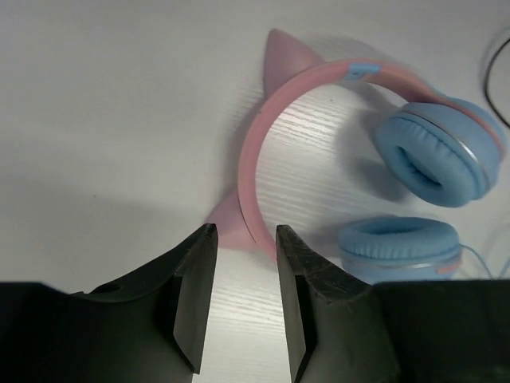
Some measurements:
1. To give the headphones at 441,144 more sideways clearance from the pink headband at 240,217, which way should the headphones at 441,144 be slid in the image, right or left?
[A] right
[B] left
[A] right
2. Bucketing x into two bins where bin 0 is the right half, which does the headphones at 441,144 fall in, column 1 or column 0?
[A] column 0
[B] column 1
[A] column 0
